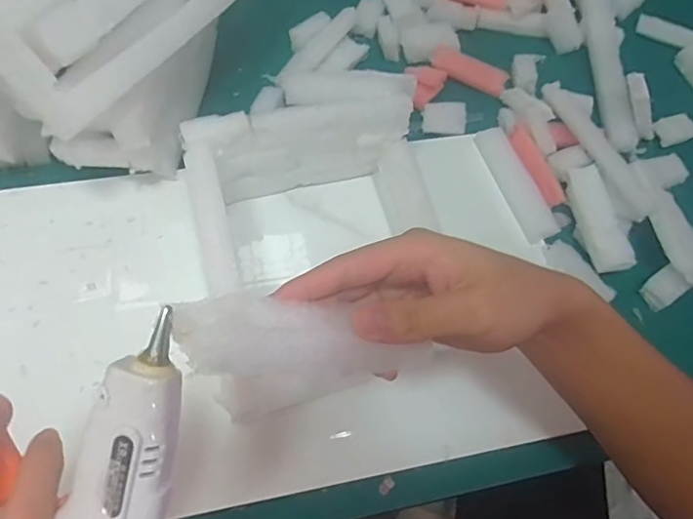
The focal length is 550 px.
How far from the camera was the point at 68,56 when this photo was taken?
39.1 cm

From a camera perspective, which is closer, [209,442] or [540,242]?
[209,442]

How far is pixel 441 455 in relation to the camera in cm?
41.3

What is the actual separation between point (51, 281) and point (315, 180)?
0.24 meters

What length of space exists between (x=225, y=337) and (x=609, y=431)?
0.26 meters

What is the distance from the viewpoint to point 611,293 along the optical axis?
48.4 cm

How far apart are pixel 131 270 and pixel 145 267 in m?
0.01

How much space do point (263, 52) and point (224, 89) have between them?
6.8cm

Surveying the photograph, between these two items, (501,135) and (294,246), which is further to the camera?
(501,135)

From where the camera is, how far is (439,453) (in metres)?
0.41

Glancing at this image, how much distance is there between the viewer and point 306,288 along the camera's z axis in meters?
0.26

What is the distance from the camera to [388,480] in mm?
405

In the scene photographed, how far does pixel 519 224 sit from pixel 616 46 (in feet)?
0.87

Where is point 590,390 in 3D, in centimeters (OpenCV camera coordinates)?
(14.3, 7.7, 32.4)

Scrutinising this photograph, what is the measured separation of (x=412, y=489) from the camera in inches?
16.12

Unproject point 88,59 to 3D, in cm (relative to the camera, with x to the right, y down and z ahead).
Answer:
(-18.7, -14.5, 39.9)

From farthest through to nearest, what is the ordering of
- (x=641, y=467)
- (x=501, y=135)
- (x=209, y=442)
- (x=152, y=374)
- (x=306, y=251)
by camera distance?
(x=501, y=135)
(x=306, y=251)
(x=209, y=442)
(x=641, y=467)
(x=152, y=374)

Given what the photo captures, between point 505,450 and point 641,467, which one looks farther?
point 505,450

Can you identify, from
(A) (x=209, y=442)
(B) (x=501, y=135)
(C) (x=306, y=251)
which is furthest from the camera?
(B) (x=501, y=135)

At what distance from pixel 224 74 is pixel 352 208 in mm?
220

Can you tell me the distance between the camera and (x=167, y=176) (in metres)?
0.50

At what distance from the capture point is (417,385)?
42.9cm

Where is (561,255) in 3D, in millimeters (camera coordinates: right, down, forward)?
(194, -4, 496)
